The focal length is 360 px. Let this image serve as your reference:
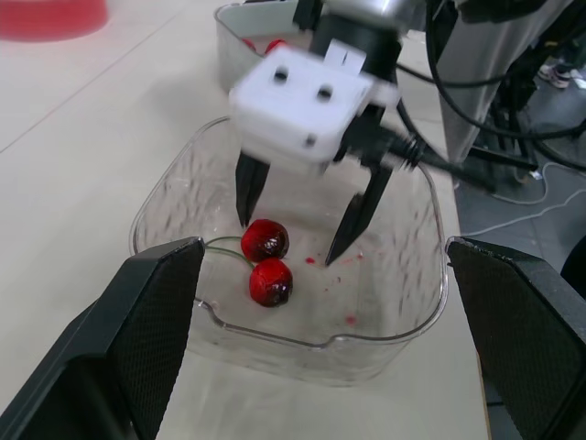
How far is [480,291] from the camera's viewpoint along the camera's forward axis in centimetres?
8.5

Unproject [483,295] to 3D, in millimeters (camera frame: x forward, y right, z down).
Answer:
(83, 44, 17)

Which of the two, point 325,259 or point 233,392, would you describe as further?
point 325,259

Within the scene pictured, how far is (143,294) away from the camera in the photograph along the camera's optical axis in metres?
0.065

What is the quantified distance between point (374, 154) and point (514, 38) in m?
1.036

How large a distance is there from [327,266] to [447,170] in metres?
0.130

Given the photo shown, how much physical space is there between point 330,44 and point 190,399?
19.9 cm

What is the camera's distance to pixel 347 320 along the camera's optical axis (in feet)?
0.776

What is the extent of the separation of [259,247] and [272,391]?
3.55 inches

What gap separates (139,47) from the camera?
0.464 meters

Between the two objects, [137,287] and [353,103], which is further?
[353,103]

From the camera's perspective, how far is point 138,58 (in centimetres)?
44.4

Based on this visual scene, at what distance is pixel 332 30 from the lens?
7.10 inches

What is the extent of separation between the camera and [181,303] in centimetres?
8.2

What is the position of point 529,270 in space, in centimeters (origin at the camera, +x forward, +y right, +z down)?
(7.1, 4.7, 1.0)

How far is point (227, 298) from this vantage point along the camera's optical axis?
236mm

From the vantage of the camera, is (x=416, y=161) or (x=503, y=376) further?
(x=416, y=161)
